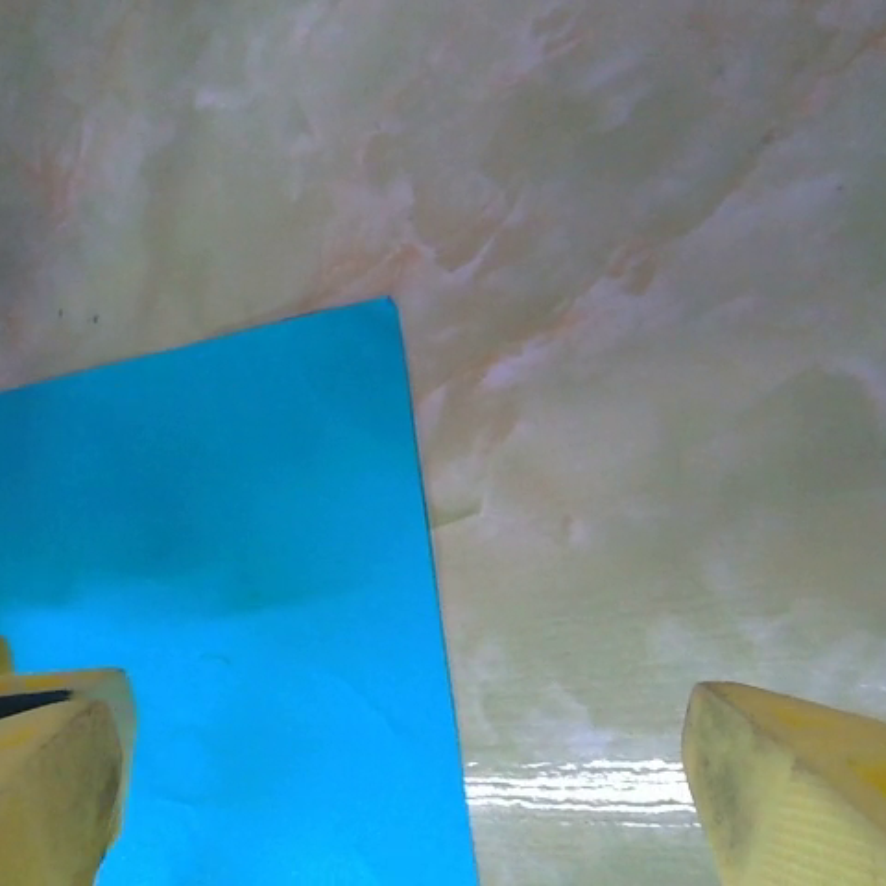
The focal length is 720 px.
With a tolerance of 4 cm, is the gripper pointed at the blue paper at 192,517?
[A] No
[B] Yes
[A]
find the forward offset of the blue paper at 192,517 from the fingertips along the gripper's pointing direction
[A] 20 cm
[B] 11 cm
[B]
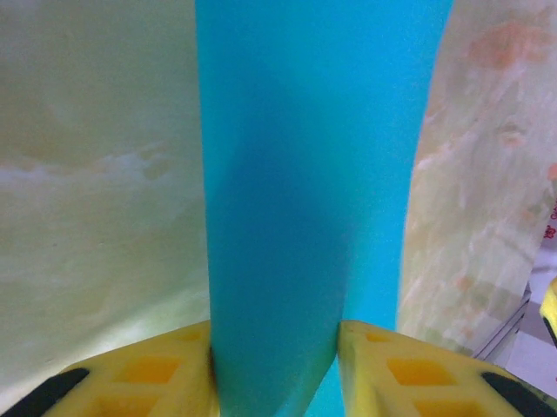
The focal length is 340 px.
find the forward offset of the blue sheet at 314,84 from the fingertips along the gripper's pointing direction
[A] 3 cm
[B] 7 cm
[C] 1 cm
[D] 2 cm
[A]
